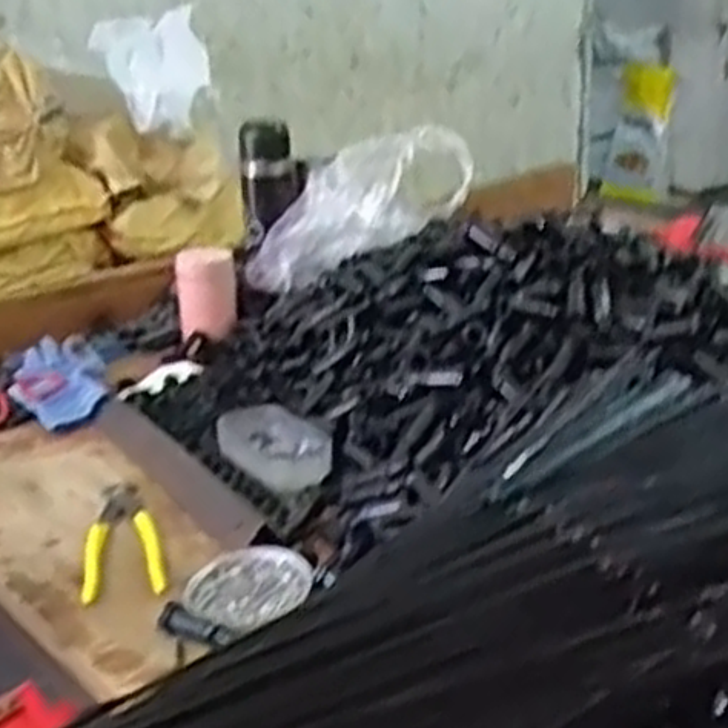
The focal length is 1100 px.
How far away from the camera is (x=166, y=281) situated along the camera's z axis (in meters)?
1.279

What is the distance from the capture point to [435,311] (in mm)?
1048

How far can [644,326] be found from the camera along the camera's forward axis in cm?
97.4

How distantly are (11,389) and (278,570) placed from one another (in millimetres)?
444

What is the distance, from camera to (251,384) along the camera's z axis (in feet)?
3.651

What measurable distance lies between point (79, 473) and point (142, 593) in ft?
0.682

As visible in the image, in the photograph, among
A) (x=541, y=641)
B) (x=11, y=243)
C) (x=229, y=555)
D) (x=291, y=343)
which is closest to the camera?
(x=541, y=641)

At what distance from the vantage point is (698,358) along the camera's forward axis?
950 mm

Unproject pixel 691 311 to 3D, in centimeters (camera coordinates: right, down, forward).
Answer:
(30.0, -4.8, 99.8)

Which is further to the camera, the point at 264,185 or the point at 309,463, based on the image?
the point at 264,185

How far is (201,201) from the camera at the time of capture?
232.3 cm

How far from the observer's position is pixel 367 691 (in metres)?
0.581

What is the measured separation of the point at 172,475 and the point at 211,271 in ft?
1.000

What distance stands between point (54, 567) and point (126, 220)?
1.475 meters

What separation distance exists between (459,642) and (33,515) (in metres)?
0.457

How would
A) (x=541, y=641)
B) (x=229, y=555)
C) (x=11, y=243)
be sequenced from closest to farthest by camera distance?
(x=541, y=641) < (x=229, y=555) < (x=11, y=243)

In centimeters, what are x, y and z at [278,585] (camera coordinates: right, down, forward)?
(-6.2, 16.2, 79.9)

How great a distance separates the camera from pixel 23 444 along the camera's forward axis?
1065 millimetres

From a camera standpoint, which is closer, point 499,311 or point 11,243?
point 499,311

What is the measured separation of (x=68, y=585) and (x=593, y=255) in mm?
555

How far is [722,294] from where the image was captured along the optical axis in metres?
1.038

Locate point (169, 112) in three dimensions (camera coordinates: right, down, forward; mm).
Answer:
(-397, -513, 2276)
